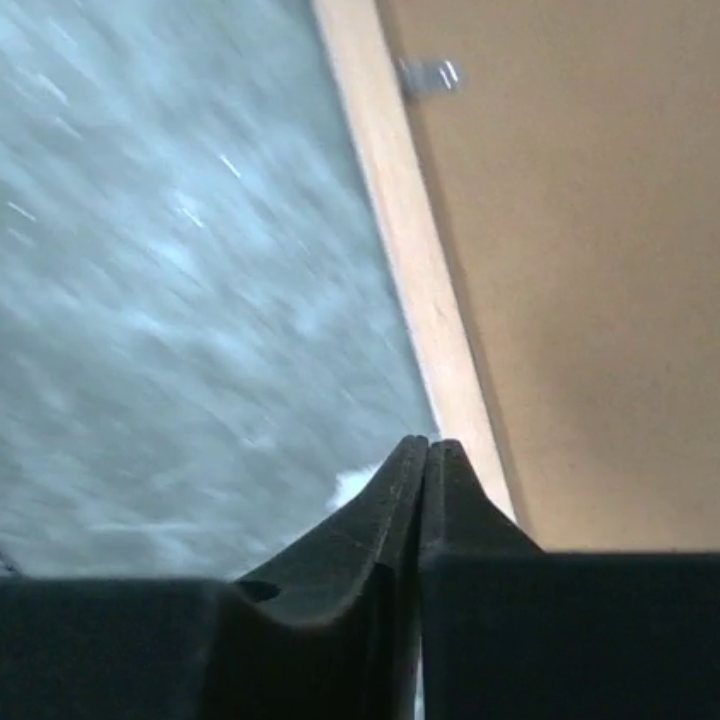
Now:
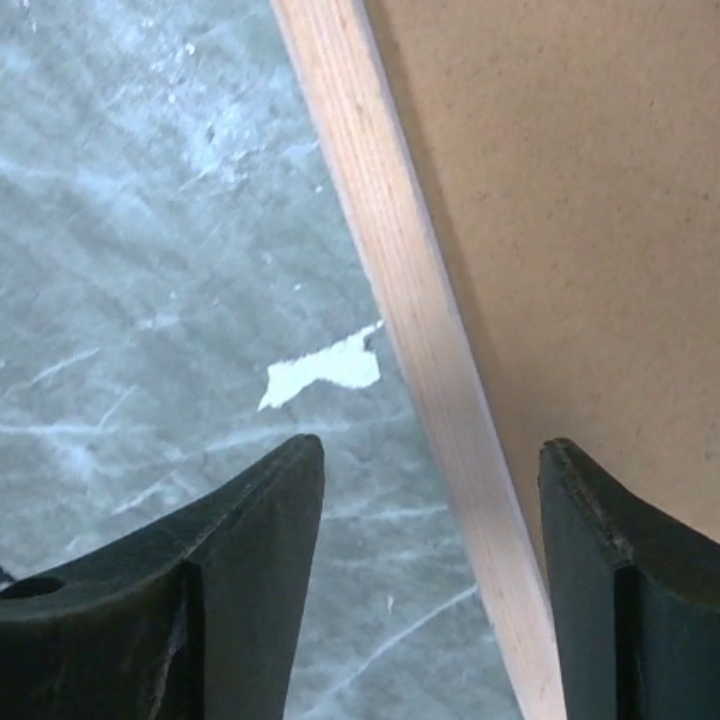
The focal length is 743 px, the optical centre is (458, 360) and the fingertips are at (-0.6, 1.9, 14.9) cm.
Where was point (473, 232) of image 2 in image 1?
[509, 389]
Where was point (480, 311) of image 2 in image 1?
[507, 438]
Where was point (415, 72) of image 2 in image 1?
[473, 285]
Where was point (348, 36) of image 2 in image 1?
[434, 265]
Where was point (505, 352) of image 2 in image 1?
[527, 474]
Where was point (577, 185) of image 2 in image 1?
[581, 361]
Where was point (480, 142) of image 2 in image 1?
[515, 331]
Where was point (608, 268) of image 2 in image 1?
[603, 416]
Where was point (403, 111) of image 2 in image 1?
[465, 310]
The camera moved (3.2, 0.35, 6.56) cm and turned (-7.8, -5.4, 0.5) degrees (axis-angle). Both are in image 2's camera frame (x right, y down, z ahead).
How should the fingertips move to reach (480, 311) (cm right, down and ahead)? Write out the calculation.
Match in image 1: (507, 438)
Lens distortion: small
With the camera's turn undone = (507, 438) rotated by (7.8, 5.4, -0.5) degrees = (578, 336)
Disparity in x = 578 - 480 = 98 px
Pixels from centre = 578 - 458 = 120 px
Depth = (focal length * move right - pixels from centre * move ahead) / disparity = (743 * 3.2 - 120 * 6.56) / 98 = (2377.6 - 787.2) / 98 = 1590.4 / 98 = 16.2 cm
Right of the camera = (x - centre x) * depth / focal length = (480 - 458) * 16.2 / 743 = 0.5 cm
Down from the camera = (y - centre y) * depth / focal length = (311 - 360) * 16.2 / 743 = -1.1 cm
From the fingertips = (right, down, depth) - fingertips = (0.5, -1.1, 16.2) - (-0.6, 1.9, 14.9) = (1.1, -3.0, 1.3) cm
Between the fingers? no
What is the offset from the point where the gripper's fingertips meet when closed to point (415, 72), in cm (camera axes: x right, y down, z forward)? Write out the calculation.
Match in image 1: (473, 285)
Lens distortion: small
With the camera's turn undone = (473, 285) rotated by (7.8, 5.4, -0.5) degrees = (544, 179)
Disparity in x = 544 - 415 = 129 px
Pixels from centre = 544 - 458 = 86 px
Depth = (focal length * move right - pixels from centre * move ahead) / disparity = (743 * 3.2 - 86 * 6.56) / 129 = (2377.6 - 564.16) / 129 = 1813.44 / 129 = 14.1 cm
Right of the camera = (x - centre x) * depth / focal length = (415 - 458) * 14.1 / 743 = -0.8 cm
Down from the camera = (y - centre y) * depth / focal length = (72 - 360) * 14.1 / 743 = -5.5 cm
From the fingertips = (right, down, depth) - fingertips = (-0.8, -5.5, 14.1) - (-0.6, 1.9, 14.9) = (-0.2, -7.4, -0.8) cm
Between the fingers? no
